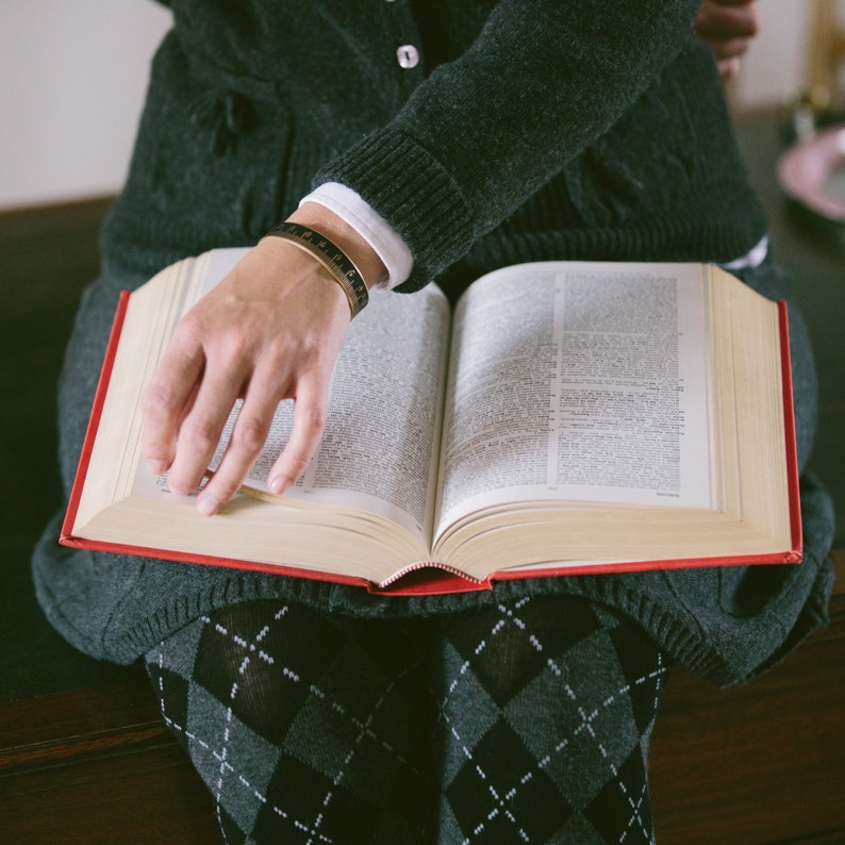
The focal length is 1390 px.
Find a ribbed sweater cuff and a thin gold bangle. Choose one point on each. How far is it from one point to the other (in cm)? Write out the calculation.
Ribbed sweater cuff: at (408, 197), depth ~ 74.1 cm
Thin gold bangle: at (328, 261), depth ~ 73.8 cm
Gap across the image ~ 5.5 cm
Depth gap = 74.1 - 73.8 = 0.3 cm
Distance = sqrt(gap across the image**2 + depth gap**2) = sqrt(5.5**2 + 0.3**2) = 5.5 cm
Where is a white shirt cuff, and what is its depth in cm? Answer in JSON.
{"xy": [367, 229], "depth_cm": 74.9}
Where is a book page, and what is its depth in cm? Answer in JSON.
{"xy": [579, 388], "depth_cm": 77.0}
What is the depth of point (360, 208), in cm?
74.8
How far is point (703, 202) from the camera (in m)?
0.915
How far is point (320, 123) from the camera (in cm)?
88.7
